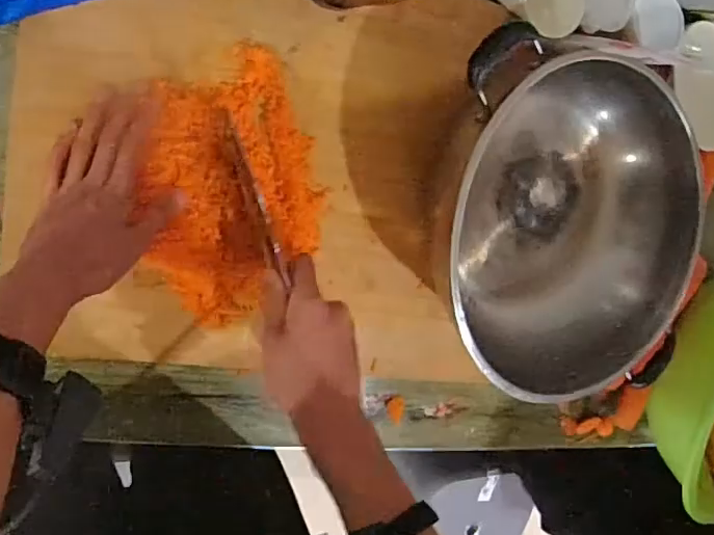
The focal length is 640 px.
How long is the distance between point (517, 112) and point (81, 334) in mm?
492

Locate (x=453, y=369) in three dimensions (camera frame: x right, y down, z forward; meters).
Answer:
(0.116, 0.114, 0.736)

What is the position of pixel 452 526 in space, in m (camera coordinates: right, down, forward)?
(0.226, 0.526, 1.266)

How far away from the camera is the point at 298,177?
1.804 ft

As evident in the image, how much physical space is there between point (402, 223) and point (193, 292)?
219 mm

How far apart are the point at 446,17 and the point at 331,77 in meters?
0.13

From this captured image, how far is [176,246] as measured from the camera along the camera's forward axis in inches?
20.35

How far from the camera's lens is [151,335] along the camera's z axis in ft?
1.84

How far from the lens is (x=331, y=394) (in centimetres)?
48.6

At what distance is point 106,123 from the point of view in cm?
48.3

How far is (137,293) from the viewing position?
535 mm

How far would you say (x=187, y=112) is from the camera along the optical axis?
51.6 cm

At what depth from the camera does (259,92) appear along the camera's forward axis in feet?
1.72

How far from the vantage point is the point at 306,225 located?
0.56m

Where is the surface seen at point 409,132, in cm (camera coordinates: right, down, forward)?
(5.4, -12.9, 60.7)
